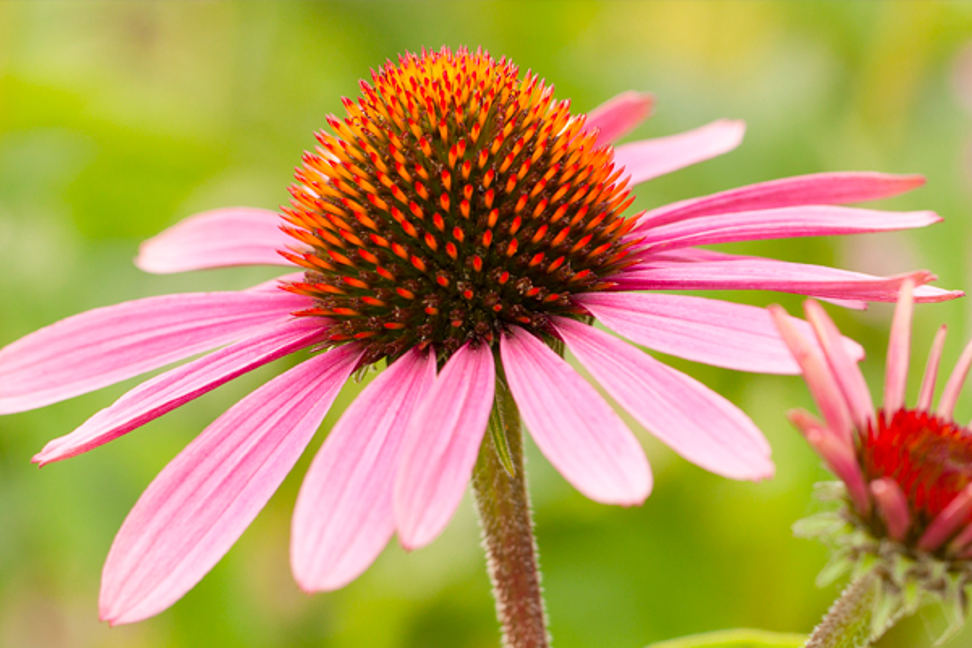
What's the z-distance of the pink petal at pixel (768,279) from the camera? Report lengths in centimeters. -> 13.0 cm
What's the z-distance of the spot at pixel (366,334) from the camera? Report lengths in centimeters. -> 13.7 cm
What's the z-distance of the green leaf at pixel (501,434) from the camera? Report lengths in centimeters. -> 12.6 cm
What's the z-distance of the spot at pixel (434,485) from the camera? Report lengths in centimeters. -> 11.1 cm
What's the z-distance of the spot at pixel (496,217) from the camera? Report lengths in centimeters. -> 13.8 cm
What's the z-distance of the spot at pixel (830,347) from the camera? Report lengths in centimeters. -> 11.1 cm
